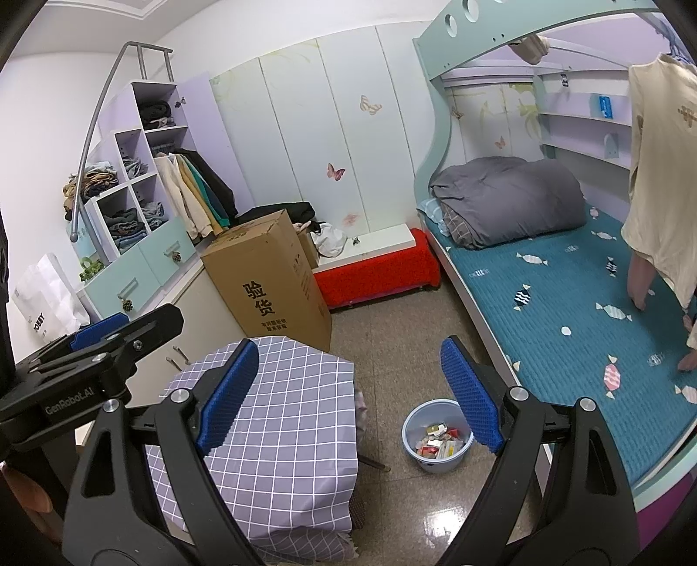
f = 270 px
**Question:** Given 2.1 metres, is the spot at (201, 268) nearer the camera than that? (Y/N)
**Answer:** Y.

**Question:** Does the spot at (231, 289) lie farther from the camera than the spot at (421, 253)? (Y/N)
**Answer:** N.

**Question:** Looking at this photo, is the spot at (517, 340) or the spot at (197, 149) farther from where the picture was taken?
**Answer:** spot at (197, 149)

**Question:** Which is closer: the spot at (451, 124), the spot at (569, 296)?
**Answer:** spot at (569, 296)

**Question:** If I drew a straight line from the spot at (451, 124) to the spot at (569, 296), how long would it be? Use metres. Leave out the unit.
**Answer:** 1.33

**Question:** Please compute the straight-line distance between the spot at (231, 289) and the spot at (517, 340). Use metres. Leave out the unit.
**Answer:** 1.32

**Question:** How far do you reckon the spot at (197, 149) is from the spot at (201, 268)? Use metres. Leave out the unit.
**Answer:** 0.90

